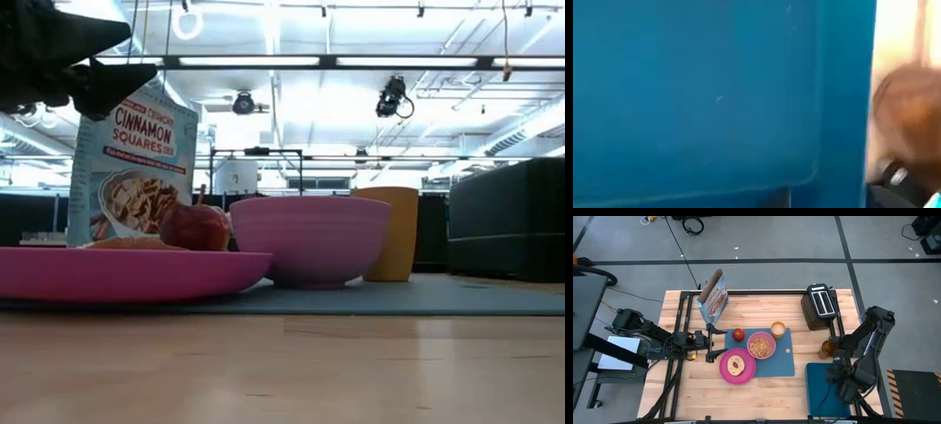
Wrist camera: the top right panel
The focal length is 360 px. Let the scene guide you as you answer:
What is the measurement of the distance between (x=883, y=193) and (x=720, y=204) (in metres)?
0.180

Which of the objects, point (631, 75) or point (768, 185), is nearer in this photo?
point (631, 75)

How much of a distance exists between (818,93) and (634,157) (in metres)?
0.133

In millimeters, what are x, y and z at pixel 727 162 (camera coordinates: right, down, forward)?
(-21, 42, 262)

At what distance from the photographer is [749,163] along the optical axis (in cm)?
26.4

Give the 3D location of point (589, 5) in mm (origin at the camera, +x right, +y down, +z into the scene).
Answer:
(-97, -57, 230)

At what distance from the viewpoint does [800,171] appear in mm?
271

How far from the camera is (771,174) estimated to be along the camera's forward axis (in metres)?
0.268

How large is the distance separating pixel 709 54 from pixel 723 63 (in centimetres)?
1.1

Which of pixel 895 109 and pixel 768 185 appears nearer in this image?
pixel 895 109

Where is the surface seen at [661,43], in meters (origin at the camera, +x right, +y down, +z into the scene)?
(-0.059, -0.037, 0.239)

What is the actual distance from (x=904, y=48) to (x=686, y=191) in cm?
18.8

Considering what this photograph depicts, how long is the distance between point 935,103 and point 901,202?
0.431 feet

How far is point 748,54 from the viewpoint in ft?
0.810

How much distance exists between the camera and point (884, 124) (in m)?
0.259

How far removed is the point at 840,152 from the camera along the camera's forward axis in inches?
9.32

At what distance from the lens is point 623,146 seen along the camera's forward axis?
9.88 inches

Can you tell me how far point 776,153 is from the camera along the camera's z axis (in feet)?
0.870

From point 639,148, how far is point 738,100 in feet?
0.241

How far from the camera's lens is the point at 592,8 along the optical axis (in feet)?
0.758

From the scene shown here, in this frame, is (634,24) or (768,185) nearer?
(634,24)
